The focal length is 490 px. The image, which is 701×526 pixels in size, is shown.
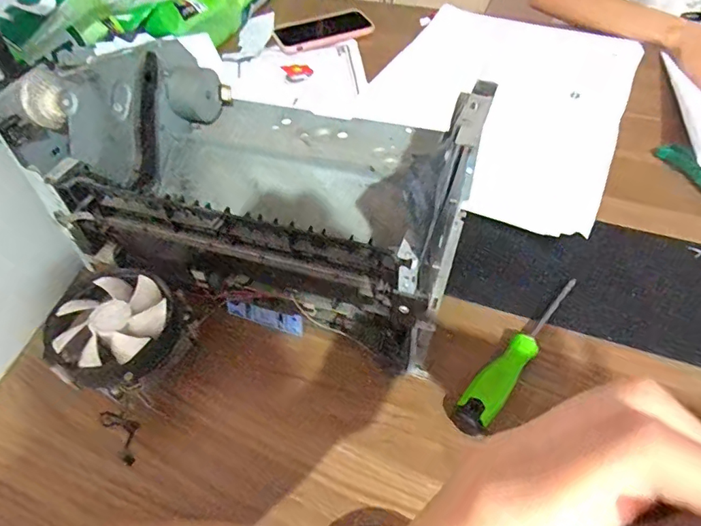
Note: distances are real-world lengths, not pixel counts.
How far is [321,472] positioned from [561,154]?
436mm

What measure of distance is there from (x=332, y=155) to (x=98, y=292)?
0.239 meters

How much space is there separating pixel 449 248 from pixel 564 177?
0.171 m

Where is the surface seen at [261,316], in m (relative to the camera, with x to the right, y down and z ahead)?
(-0.079, 0.048, 0.435)

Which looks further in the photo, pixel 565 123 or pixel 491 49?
pixel 491 49

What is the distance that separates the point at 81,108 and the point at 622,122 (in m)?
0.594

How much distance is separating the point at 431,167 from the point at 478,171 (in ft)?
0.878

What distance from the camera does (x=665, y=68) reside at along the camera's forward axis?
2.206 ft

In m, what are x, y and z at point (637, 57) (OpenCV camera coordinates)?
(0.404, -0.289, 0.699)

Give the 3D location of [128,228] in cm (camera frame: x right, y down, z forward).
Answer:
(-17.6, -2.7, 38.9)

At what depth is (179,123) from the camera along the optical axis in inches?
18.75

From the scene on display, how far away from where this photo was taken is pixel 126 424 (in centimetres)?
35.6

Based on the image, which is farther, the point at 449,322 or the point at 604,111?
the point at 604,111

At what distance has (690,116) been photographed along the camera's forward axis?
21.93 inches

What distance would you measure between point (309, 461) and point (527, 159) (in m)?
0.401

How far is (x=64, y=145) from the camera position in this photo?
0.372m

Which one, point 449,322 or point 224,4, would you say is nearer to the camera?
point 449,322

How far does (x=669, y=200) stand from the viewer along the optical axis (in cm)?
56.1

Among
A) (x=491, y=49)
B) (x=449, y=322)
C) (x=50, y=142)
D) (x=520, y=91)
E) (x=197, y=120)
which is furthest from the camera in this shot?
(x=491, y=49)

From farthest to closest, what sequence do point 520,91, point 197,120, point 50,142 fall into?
point 520,91 > point 197,120 > point 50,142

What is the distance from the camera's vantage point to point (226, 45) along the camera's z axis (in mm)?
802

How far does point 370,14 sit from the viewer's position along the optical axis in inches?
32.35

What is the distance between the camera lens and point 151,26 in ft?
2.226
